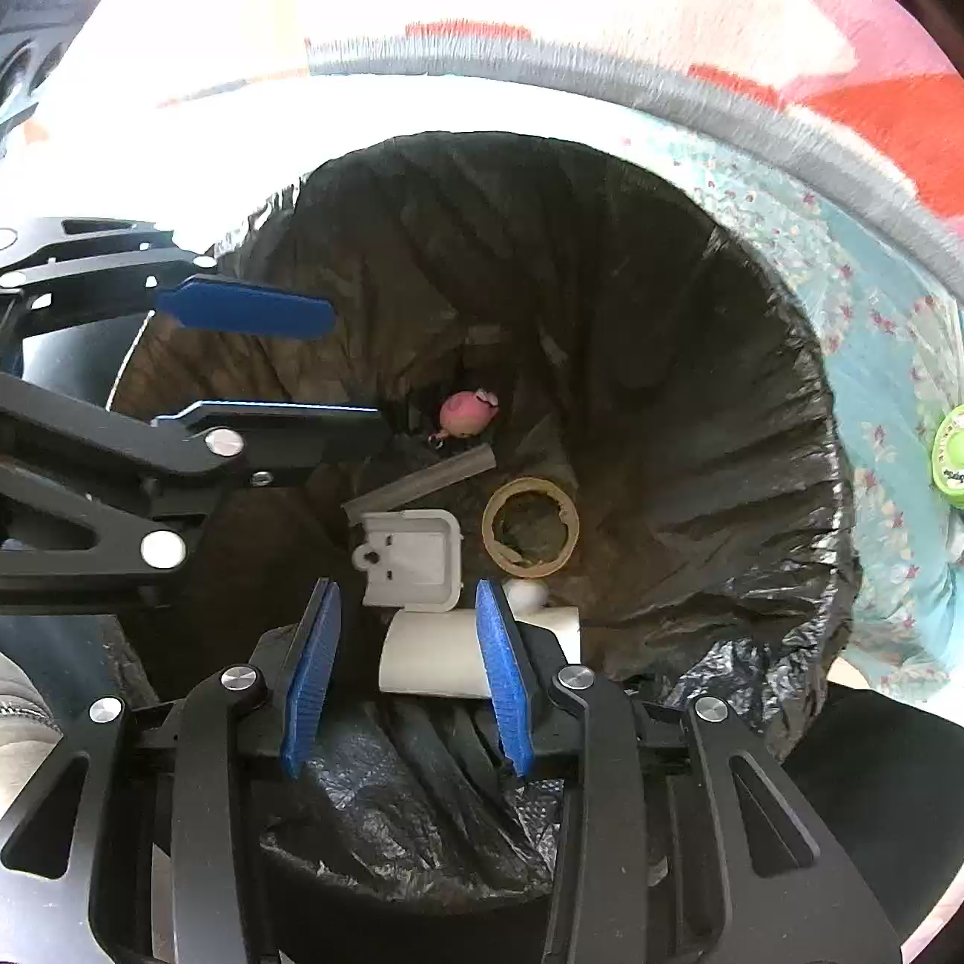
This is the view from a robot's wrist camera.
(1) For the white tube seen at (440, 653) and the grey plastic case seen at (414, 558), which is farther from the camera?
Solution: the grey plastic case
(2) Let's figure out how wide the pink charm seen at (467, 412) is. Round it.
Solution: roughly 0.03 meters
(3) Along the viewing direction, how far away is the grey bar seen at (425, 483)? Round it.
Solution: roughly 0.26 meters
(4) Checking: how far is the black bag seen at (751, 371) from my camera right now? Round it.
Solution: roughly 0.09 meters
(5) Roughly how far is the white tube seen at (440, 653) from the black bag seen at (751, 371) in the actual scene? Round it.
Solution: roughly 0.19 meters
